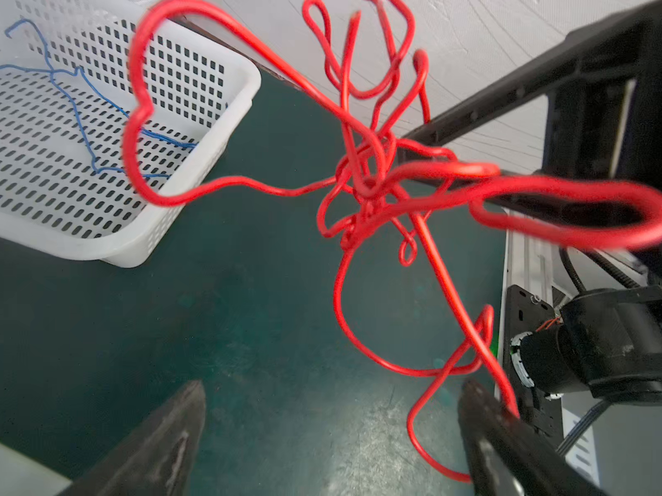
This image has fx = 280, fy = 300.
What is the distance that the fingertips are from the white basket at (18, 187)? Answer: Estimated at 37.0 cm.
